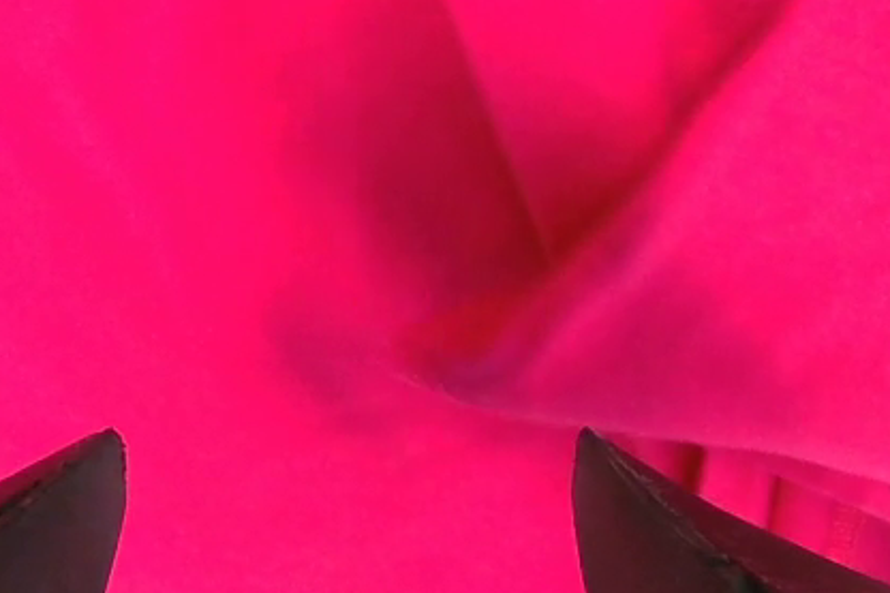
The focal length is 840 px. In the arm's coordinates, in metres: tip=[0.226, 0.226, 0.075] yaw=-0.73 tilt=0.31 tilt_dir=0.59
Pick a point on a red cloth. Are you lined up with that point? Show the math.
Red cloth: at (349, 174)
Spot straight below the gripper: (334, 290)
Gap right in the picture ≈ 0.005 m
Gap up in the picture ≈ 0.029 m
Picture right, in the arm's axes = (cos(yaw), sin(yaw)) = (cos(-0.73), sin(-0.73)) = (0.745, -0.667)
Picture up, in the arm's axes = (-sin(yaw), cos(yaw)) = (0.667, 0.745)
Move = gap right * picture right + gap up * picture up = 0.005 * (0.745, -0.667) + 0.029 * (0.667, 0.745) = (0.023, 0.018) m
New position = tip + move = (0.226, 0.226) + (0.023, 0.018) = (0.249, 0.244) m
Distance to move = sqrt(0.023^2 + 0.018^2) = 0.029 m
Lined up (within 0.02 m)? 0.029 >= 0.02, so no
